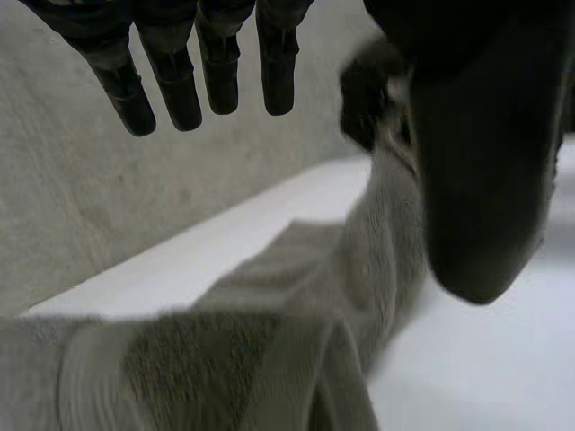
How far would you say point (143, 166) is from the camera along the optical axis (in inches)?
27.94

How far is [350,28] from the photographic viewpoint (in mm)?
1119

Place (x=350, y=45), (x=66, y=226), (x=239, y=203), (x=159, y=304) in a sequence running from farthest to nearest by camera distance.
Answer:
(x=350, y=45), (x=239, y=203), (x=66, y=226), (x=159, y=304)

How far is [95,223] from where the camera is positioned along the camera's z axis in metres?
0.657

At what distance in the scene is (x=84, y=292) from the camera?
0.601 m

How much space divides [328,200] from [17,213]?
0.556 meters

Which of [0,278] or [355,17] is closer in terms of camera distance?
[0,278]

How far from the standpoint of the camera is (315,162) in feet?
3.414

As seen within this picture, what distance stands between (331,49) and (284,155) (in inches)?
15.02

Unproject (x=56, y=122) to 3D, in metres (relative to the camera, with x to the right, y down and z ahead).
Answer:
(-0.403, -0.167, 0.608)

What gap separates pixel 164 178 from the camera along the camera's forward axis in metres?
0.741

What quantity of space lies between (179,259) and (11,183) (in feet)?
0.965

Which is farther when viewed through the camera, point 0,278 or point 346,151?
point 346,151

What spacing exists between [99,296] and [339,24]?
3.292 feet

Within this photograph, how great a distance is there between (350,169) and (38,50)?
683mm

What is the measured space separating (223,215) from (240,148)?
0.568 ft

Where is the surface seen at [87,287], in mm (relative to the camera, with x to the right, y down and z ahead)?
(-352, 122, 613)

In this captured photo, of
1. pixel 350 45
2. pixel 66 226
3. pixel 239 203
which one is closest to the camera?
pixel 66 226

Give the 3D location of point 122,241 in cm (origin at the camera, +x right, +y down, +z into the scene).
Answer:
(-32.5, 4.6, 69.0)

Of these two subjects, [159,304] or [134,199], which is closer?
[159,304]

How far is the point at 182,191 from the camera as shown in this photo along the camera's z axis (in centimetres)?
77.0

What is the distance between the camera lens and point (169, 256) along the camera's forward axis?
2.159 feet

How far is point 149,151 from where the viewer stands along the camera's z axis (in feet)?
2.351
